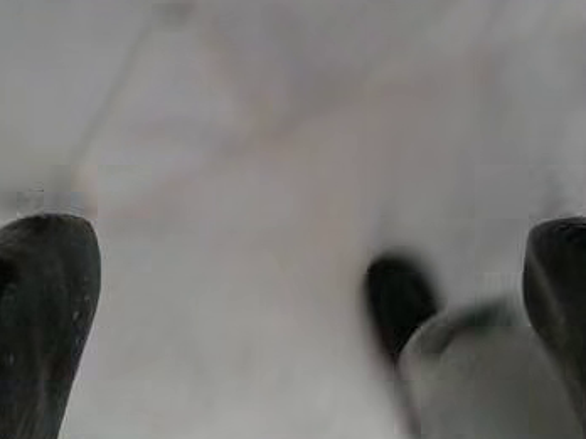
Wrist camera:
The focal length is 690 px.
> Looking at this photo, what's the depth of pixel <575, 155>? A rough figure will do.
approximately 694 millimeters
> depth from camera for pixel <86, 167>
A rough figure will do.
approximately 762 millimeters
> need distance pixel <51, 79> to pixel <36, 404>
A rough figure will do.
approximately 774 millimeters
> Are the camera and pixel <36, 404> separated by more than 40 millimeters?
yes
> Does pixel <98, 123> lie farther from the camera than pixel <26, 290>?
yes
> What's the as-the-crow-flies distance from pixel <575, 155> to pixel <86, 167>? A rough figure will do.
approximately 519 millimeters
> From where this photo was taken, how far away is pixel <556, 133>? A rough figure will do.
approximately 698 millimeters
